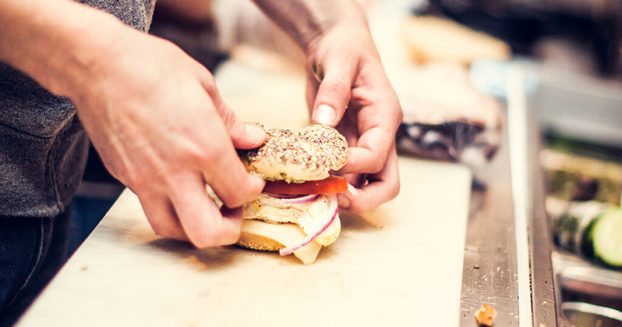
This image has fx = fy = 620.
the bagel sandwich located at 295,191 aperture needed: 91 mm
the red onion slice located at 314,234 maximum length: 64 mm
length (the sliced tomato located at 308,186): 73 mm
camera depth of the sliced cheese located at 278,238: 547 mm
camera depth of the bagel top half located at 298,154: 528 mm
